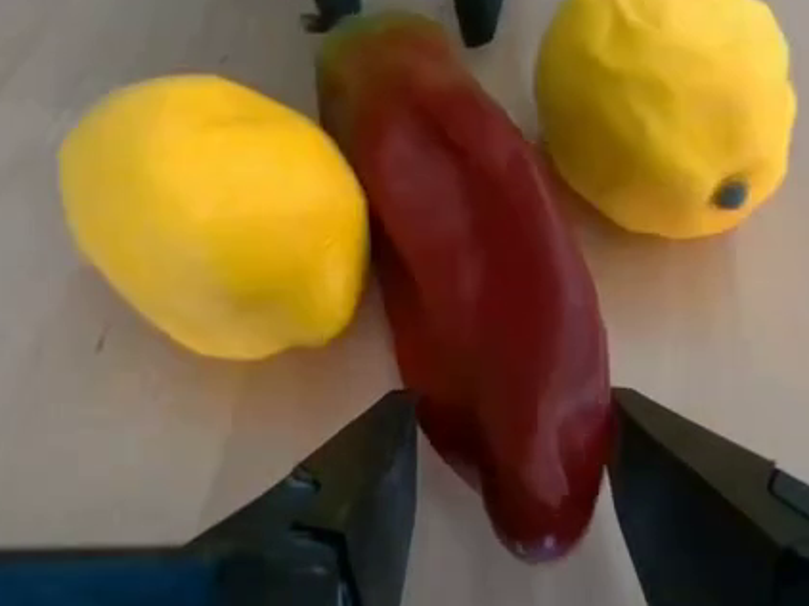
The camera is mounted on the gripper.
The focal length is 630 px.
Question: The yellow lemon at (213,201) — how wide is it in reality? Answer in a sentence.
Answer: In reality, the yellow lemon at (213,201) is 58 millimetres wide.

